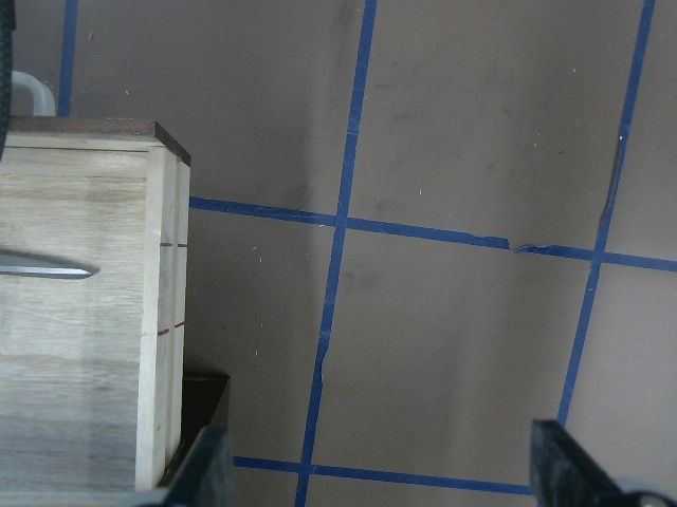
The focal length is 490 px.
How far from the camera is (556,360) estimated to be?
465mm

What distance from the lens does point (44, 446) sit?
322mm

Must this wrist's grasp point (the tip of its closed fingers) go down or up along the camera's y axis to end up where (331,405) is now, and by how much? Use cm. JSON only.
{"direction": "down", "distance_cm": 8.5}

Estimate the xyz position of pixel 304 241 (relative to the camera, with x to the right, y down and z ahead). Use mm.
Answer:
(-33, -11, 439)

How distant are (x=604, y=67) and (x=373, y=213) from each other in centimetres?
23.8

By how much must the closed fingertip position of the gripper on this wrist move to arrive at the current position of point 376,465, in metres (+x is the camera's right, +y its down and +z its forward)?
(0.022, 0.145, 0.311)

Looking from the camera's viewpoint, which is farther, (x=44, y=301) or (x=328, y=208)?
(x=328, y=208)

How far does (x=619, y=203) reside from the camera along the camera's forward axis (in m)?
0.445

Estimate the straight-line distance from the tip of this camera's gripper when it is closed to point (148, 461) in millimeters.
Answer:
186

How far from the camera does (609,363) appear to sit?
1.533ft

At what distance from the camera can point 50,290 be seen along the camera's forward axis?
32.3cm

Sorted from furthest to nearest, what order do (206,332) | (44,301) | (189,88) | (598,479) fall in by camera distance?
(206,332) > (189,88) > (44,301) > (598,479)

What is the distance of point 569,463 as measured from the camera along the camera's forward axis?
4.68 inches

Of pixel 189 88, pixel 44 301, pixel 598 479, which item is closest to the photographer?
pixel 598 479

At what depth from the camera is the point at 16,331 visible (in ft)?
1.054

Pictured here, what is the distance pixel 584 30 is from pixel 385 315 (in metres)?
0.303

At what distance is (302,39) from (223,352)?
283mm

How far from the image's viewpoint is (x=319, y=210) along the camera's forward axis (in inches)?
17.14

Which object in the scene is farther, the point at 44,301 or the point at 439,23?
the point at 439,23

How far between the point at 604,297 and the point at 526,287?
75 mm

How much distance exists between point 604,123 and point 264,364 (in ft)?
1.228

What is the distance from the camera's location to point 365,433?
46.6cm

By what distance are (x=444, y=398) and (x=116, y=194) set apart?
334 millimetres

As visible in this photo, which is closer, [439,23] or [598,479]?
[598,479]

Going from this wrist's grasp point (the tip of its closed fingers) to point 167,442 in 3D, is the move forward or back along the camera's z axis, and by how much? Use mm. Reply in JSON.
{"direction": "forward", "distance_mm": 153}

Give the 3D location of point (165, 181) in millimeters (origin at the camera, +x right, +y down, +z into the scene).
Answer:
(-102, -43, 288)

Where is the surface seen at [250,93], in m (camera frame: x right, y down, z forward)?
(-0.077, -0.137, 0.419)
